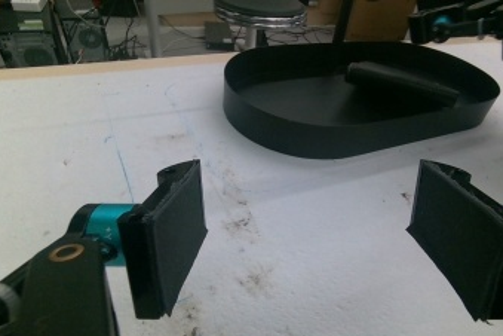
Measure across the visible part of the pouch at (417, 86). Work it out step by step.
True size ≈ 10.7 cm
Opposite edges: (349, 69), (457, 96)
Size in pixels = √((457 − 349)² + (96 − 69)²) = 111 px
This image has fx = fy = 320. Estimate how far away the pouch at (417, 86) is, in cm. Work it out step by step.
Depth = focal length × true size / size in pixels = 320 × 10.7 / 111 = 30.8 cm
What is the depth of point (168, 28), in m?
2.17
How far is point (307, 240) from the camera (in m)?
0.19
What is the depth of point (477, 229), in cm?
7.8
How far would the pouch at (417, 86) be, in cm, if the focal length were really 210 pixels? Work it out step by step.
Depth = focal length × true size / size in pixels = 210 × 10.7 / 111 = 20.2 cm
